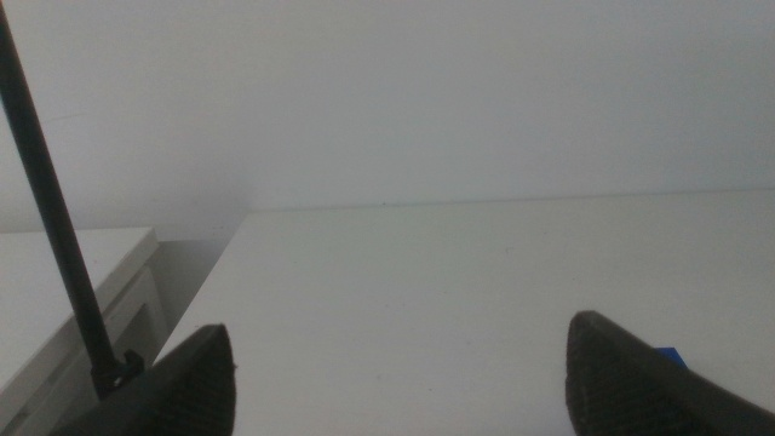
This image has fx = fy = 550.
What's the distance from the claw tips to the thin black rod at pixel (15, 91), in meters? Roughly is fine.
0.39 m
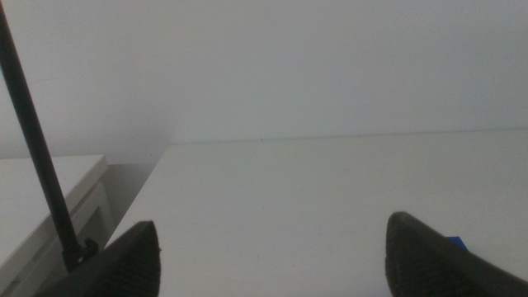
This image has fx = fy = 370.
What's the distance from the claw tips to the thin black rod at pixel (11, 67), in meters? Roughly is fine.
0.39 m
